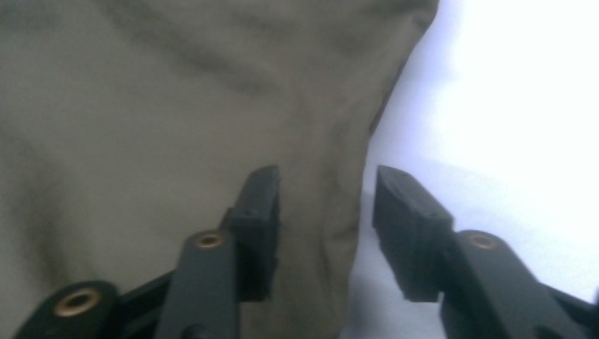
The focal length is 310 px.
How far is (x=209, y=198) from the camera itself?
11.5cm

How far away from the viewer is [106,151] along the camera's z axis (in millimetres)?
133

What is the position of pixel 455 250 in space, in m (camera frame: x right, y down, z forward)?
(0.034, 0.018, 0.067)

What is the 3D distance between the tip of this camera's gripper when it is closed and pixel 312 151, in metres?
0.014

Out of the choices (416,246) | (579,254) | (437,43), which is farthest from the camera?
(437,43)

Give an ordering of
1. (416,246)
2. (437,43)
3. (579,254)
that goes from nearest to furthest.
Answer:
1. (416,246)
2. (579,254)
3. (437,43)

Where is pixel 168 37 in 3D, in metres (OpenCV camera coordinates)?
(-0.062, -0.063, 0.145)

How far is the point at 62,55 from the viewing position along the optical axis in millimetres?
151

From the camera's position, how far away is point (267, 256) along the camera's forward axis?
0.243ft

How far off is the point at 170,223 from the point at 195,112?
1.97 inches

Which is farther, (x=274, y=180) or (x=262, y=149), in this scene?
(x=262, y=149)

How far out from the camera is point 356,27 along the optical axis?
12.3cm

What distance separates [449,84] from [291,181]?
0.082 m

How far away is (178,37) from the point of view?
14.3 cm

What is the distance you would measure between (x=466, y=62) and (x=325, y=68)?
0.063m

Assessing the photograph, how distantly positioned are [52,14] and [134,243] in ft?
0.448

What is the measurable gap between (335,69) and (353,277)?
3.12 inches

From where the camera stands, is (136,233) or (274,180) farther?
(136,233)

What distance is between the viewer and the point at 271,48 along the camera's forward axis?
0.134 meters

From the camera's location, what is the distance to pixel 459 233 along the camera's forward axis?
71 millimetres

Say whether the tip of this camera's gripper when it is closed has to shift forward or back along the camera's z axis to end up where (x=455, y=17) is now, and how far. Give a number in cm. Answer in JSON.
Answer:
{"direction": "forward", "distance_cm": 2.7}

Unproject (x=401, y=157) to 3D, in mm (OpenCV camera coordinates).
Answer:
(43, -5, 128)

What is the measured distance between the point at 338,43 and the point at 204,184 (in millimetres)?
78

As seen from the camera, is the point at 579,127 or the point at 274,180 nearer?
the point at 274,180

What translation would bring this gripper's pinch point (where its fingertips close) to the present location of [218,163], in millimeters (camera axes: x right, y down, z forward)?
(-41, -9, 10)

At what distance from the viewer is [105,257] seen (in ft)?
0.368

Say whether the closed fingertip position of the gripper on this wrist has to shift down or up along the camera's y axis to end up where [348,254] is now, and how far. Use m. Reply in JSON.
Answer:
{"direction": "down", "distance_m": 0.020}
